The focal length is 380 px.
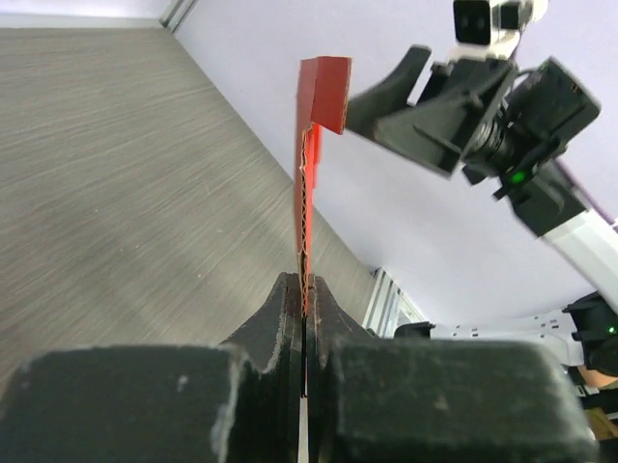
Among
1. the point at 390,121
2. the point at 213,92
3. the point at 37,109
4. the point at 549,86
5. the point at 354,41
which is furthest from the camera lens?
the point at 213,92

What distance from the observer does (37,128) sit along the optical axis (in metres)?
0.454

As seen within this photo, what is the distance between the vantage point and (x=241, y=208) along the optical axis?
0.660 m

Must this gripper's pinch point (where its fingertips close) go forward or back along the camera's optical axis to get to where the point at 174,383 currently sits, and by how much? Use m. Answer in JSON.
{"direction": "back", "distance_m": 0.118}

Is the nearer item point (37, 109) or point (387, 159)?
point (37, 109)

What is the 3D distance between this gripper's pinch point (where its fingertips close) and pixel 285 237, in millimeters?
565

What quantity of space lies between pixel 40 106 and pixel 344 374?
580mm

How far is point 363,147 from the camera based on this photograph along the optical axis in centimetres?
79.4

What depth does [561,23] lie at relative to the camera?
59.2 cm

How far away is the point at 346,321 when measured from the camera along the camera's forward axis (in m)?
0.094

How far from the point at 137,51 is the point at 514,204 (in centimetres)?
65.2

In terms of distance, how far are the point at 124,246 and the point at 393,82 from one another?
1.184ft

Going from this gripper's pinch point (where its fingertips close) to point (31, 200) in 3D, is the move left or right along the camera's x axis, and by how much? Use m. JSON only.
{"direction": "left", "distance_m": 0.301}

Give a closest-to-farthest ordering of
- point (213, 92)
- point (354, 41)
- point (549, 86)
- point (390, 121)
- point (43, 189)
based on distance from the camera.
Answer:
point (390, 121) < point (549, 86) < point (43, 189) < point (354, 41) < point (213, 92)

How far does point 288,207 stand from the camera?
2.512ft

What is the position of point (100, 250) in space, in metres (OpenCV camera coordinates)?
(-0.243, 0.020, 0.438)

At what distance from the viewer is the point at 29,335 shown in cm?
34.9

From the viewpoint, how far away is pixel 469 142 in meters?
0.310

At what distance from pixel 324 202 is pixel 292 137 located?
0.161 m

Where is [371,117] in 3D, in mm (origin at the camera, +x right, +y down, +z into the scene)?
(57, -109, 353)

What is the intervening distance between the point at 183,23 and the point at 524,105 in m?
0.723

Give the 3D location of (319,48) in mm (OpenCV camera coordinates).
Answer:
(18, -360, 734)

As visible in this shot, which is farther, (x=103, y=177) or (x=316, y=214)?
(x=316, y=214)

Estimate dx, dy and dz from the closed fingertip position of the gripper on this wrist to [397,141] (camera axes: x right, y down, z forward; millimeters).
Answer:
(71, -89, 143)

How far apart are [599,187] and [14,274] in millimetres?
873

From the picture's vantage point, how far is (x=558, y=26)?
59.5cm
